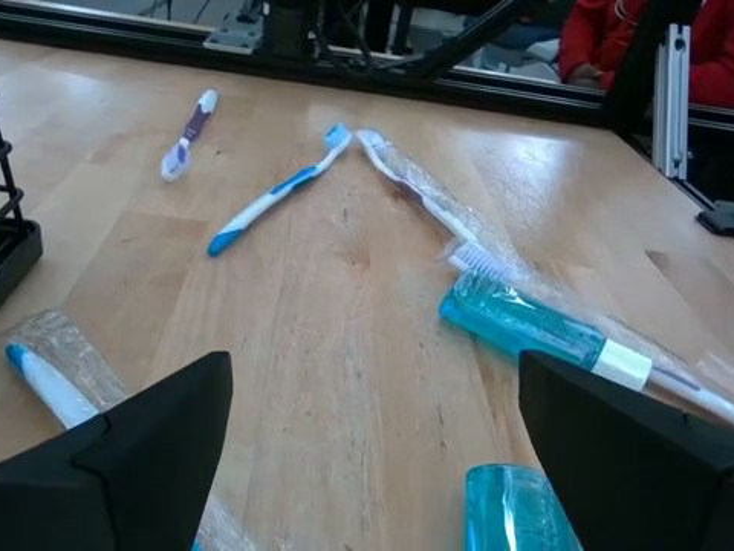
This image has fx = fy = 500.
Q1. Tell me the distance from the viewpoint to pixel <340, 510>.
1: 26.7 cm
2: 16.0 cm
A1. 2

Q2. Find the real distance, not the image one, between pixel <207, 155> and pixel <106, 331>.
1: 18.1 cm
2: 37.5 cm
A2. 1

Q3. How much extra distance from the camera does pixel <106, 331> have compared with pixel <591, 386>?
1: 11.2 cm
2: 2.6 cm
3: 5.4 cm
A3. 1

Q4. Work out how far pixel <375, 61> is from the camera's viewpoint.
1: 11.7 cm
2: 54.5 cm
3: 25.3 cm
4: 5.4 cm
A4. 2

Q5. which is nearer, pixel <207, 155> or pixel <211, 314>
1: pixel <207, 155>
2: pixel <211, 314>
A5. 2

